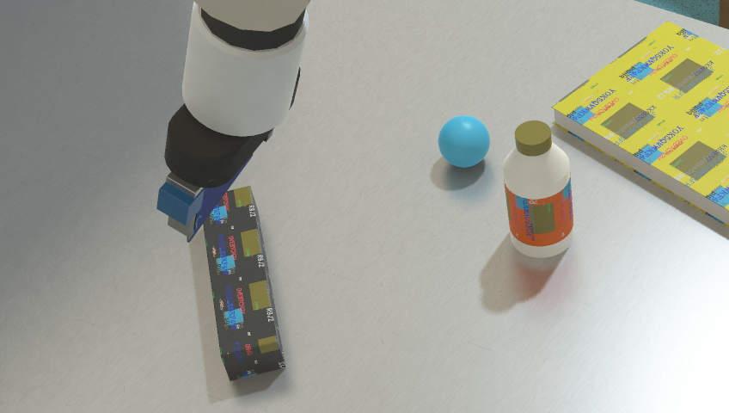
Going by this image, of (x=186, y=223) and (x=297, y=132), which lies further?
(x=297, y=132)

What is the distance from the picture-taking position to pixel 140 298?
1240 millimetres

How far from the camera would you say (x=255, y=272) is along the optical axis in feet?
3.906

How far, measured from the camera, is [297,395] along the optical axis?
1134 millimetres

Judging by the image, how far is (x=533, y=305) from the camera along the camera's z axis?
1.162m

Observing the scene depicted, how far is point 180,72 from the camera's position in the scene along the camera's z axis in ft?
4.810

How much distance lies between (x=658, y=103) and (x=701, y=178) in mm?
107

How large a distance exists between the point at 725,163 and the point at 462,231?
0.792 ft

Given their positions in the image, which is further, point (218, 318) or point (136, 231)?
point (136, 231)

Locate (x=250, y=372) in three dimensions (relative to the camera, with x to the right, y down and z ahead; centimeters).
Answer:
(-9.6, 14.1, 115.2)

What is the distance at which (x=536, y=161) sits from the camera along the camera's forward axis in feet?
3.713

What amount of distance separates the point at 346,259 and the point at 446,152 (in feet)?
0.460

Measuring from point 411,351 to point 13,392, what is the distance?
0.350 m

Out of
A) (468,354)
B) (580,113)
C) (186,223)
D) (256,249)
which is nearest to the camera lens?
(186,223)

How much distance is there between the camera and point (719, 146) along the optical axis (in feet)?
4.032

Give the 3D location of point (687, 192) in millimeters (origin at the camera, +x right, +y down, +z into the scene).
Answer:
(287, -13, 1209)

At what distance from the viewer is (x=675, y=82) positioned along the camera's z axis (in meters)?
1.299
